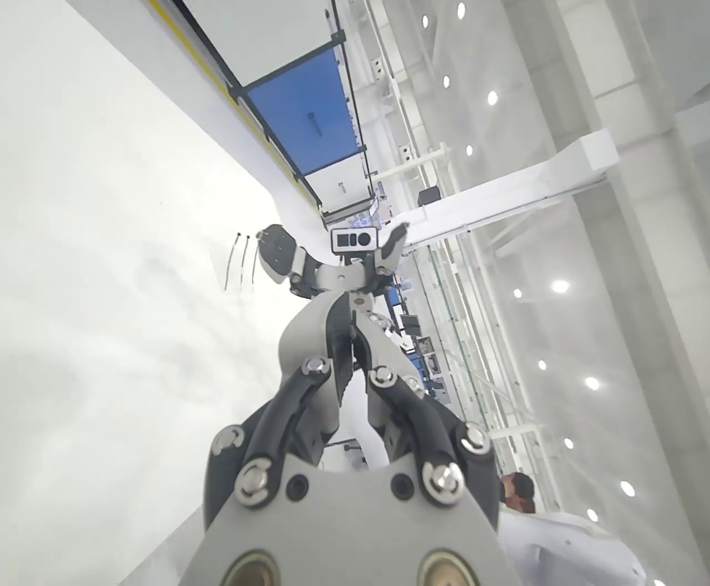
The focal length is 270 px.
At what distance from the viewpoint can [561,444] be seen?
12.884ft

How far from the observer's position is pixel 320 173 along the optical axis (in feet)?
10.185

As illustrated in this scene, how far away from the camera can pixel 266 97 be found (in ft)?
6.396

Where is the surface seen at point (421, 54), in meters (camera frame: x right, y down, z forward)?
(1.268, -4.586, 4.444)

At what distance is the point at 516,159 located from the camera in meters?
3.264

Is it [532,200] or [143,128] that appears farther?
[532,200]

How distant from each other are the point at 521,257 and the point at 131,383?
15.171 feet

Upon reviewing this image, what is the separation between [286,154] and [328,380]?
10.089ft

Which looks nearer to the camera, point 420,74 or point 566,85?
point 566,85

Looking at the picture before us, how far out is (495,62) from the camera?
10.140 ft

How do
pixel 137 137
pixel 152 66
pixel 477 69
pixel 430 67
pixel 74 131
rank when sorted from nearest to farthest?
pixel 74 131 → pixel 137 137 → pixel 152 66 → pixel 477 69 → pixel 430 67

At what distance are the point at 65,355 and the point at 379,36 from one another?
630.5 centimetres

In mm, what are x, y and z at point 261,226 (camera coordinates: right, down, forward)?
(-216, -200, 605)

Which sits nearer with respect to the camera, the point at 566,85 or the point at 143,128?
the point at 143,128

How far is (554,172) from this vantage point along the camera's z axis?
252.4 centimetres

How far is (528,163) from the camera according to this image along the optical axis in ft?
10.202

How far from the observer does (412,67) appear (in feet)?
14.674

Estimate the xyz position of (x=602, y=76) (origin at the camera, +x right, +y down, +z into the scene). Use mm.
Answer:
(2282, -2114, 2145)

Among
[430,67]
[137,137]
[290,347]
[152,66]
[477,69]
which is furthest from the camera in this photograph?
[430,67]

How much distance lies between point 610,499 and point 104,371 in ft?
17.617

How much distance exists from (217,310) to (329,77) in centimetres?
236.7

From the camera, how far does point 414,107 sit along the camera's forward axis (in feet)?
15.469

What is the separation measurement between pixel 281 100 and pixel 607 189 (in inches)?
126.85
